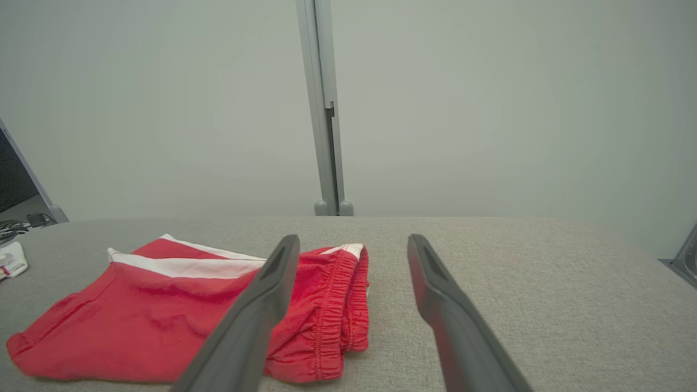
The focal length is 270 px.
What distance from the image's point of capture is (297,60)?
0.599m

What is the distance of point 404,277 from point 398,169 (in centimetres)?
45.0

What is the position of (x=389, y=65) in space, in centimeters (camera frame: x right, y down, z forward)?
(9.1, -33.4, 57.8)

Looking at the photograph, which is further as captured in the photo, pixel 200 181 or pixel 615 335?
pixel 200 181

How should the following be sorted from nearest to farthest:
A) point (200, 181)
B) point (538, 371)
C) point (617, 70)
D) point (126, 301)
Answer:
point (538, 371) → point (126, 301) → point (617, 70) → point (200, 181)

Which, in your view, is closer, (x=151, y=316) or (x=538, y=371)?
(x=538, y=371)

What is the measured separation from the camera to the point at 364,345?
0.203 m

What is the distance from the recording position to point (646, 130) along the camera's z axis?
0.560 m

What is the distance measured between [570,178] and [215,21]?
90.3 cm

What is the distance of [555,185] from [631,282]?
0.462 meters

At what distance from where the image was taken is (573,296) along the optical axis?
0.262m

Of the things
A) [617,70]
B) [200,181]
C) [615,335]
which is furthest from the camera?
[200,181]

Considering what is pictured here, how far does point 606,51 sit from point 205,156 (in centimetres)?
96.3

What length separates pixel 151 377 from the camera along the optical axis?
0.660ft

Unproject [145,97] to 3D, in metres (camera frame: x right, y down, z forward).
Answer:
(-0.526, -0.316, 0.681)

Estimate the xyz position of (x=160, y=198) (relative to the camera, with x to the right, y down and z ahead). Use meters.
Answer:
(-0.591, -0.065, 0.838)

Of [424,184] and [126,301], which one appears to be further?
[424,184]

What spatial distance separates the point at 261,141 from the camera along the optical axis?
27.82 inches

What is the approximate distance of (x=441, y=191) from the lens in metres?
0.708

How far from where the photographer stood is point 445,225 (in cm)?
40.2

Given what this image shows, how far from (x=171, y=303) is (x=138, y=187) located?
0.771 m

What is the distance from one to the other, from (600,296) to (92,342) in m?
0.474

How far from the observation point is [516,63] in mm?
542
